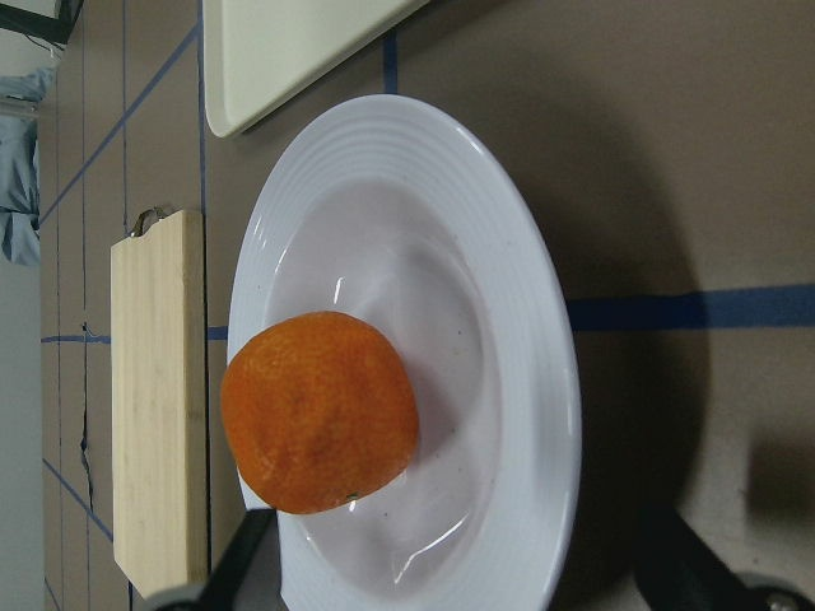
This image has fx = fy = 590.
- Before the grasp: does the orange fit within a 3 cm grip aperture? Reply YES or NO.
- NO
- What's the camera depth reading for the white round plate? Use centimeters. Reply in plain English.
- Roughly 23.1 cm.
